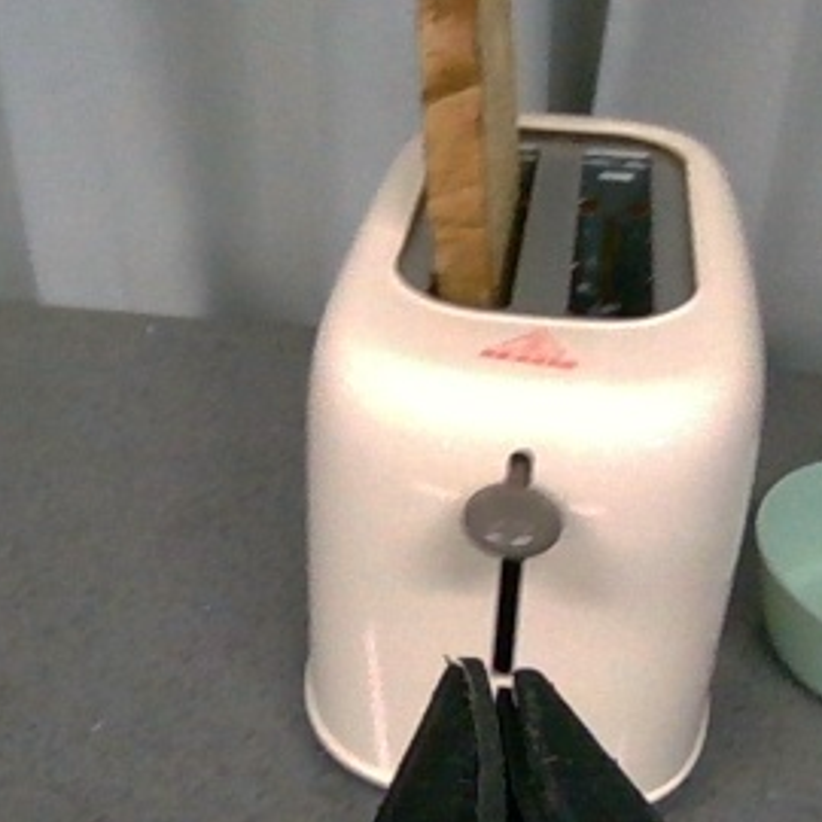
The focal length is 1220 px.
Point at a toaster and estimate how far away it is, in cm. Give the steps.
Pixel: (537, 464)
Edge pixels: (309, 440), (753, 465)
Size in pixels = √((753 - 309)² + (465 - 440)²) = 445 px
Real size ≈ 11.8 cm
Distance = focal length · real size / size in pixels = 1220 · 11.8 / 445 = 32.4 cm
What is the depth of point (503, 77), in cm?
39.5
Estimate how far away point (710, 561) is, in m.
0.326
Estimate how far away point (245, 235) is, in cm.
66.6
